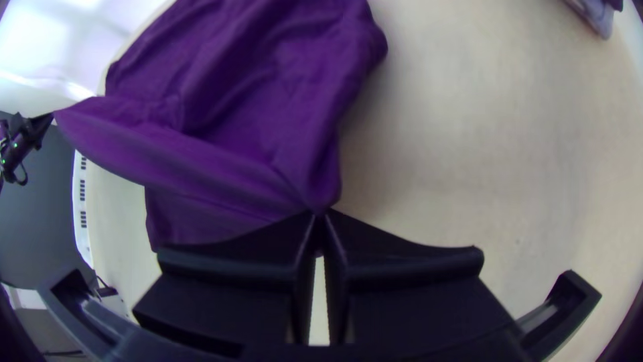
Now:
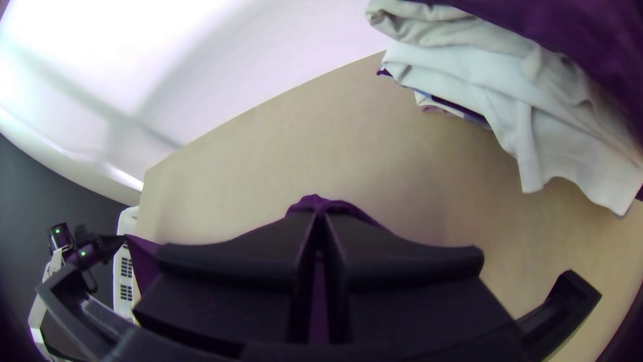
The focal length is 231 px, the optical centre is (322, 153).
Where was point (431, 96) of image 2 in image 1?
out of view
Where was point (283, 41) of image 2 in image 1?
out of view
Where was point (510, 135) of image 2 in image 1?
out of view
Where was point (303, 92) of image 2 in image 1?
out of view
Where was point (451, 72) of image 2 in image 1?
out of view
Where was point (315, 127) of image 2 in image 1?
out of view
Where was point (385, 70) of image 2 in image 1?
out of view
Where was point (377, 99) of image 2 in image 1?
out of view
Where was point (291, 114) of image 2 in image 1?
out of view
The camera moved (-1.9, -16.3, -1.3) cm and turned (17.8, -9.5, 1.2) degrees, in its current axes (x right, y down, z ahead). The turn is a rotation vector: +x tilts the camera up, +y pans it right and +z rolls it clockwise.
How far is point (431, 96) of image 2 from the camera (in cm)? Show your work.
In image 1: out of view, so can't triangulate
Estimated depth ≈ 20.4 cm
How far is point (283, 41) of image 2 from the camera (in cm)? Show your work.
In image 1: out of view, so can't triangulate
Estimated depth ≈ 40.1 cm
